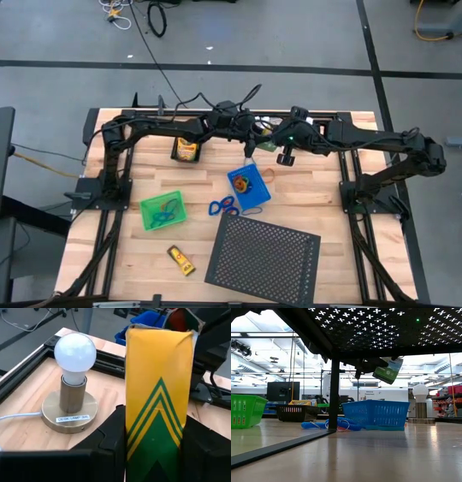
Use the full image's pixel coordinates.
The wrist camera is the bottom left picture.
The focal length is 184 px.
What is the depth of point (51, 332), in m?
2.29
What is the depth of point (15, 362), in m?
1.68
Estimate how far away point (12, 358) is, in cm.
170.7
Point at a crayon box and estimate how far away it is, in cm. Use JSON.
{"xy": [159, 377], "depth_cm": 7.3}
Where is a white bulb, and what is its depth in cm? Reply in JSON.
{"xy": [75, 383], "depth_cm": 28.0}
